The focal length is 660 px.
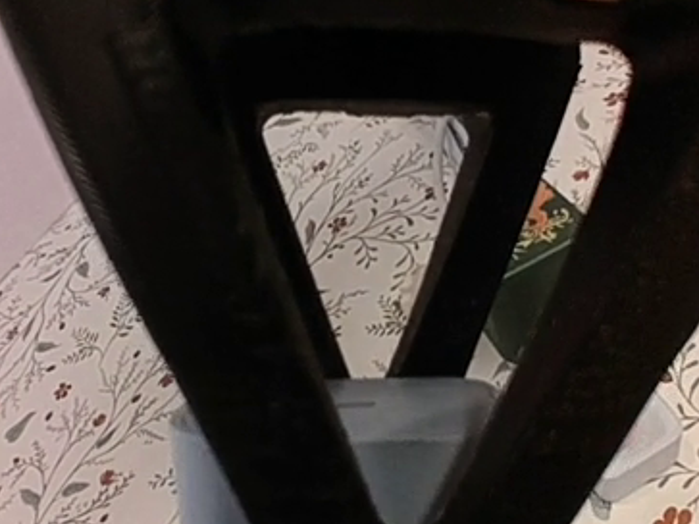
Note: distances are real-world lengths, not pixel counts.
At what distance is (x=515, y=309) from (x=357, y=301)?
0.145m

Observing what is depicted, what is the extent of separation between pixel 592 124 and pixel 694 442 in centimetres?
27.1

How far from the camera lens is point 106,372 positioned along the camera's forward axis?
45.2 centimetres

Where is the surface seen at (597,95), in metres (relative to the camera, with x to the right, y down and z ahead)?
(0.197, -0.131, 0.482)

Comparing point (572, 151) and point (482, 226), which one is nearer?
point (482, 226)

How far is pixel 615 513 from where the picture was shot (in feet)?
0.826

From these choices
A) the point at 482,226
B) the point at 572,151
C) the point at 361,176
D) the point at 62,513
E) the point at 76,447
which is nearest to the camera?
the point at 482,226

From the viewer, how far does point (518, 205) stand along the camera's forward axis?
99 millimetres

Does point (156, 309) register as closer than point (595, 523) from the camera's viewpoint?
Yes

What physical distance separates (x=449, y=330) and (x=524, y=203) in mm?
23

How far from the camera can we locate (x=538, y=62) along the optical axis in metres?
0.097

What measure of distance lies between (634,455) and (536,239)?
0.099 meters

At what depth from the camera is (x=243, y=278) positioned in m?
0.044

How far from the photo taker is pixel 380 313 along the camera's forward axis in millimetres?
397

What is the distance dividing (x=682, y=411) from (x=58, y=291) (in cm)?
51.8

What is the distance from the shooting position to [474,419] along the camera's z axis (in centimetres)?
7.5

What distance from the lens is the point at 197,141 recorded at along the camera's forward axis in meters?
0.040

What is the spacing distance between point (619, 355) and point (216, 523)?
49 millimetres

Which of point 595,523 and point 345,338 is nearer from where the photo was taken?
point 595,523

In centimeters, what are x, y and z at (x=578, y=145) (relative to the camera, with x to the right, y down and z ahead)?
(16.4, -8.3, 44.5)

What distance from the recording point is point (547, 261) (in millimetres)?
264

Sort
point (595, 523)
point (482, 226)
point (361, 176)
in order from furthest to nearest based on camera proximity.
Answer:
1. point (361, 176)
2. point (595, 523)
3. point (482, 226)

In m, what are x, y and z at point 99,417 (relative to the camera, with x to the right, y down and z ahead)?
(-0.171, 0.107, 0.418)
